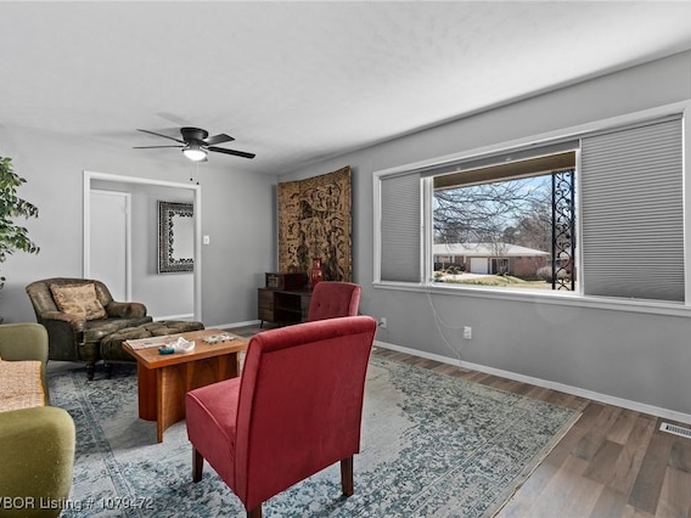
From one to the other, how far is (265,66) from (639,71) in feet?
8.67

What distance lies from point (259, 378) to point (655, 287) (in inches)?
108

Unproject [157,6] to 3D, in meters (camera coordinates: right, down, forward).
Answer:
(-1.01, -1.35, 1.96)

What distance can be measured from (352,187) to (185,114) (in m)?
2.06

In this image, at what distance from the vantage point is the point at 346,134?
405cm

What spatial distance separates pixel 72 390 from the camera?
117 inches

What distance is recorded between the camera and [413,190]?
13.2ft

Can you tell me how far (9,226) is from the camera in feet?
10.4

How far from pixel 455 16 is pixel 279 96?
5.27 ft

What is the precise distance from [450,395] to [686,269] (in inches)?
71.2

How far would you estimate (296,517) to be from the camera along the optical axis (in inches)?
60.7

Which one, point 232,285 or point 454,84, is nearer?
point 454,84

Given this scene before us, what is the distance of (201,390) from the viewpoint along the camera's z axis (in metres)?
1.75

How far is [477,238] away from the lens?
3656 mm

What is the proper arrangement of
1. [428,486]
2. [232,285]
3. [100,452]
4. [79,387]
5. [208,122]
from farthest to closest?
1. [232,285]
2. [208,122]
3. [79,387]
4. [100,452]
5. [428,486]

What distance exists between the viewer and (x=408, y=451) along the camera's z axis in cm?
204

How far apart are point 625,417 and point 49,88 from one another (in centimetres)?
495

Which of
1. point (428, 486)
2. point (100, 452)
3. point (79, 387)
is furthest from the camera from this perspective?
point (79, 387)

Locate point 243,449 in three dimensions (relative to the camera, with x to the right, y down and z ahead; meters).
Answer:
(-0.36, 0.67, 1.29)

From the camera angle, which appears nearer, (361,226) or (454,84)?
(454,84)

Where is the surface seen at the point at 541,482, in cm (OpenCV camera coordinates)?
(97, 110, 175)

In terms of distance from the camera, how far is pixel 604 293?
268 centimetres

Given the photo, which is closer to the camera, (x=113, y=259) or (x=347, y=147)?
(x=347, y=147)
